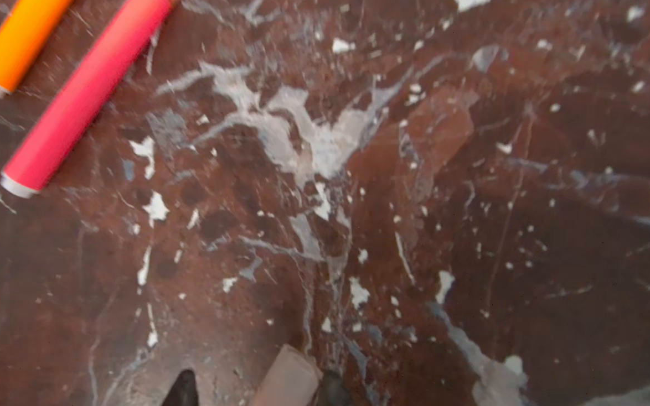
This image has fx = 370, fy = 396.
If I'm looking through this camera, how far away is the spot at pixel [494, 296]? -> about 13.8 centimetres
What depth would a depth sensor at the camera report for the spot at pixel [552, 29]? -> about 14.7 centimetres
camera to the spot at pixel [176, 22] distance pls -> about 14.9 centimetres
